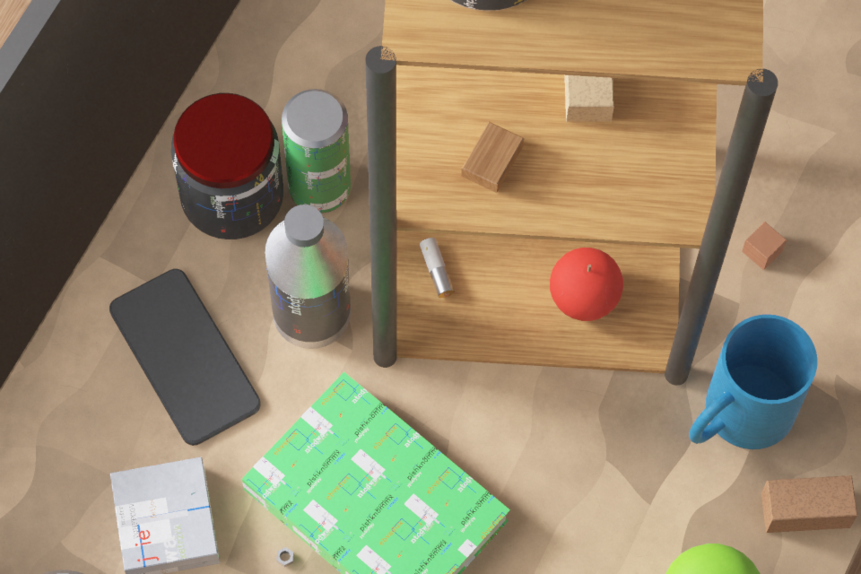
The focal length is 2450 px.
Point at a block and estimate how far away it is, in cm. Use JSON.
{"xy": [764, 245], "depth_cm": 203.8}
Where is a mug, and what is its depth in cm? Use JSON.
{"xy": [761, 372], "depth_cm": 201.6}
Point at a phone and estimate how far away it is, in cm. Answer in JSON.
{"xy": [185, 357], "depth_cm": 201.1}
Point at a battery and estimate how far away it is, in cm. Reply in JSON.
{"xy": [437, 267], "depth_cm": 203.1}
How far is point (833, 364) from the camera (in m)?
2.024
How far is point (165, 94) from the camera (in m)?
2.306
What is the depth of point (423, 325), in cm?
202.6
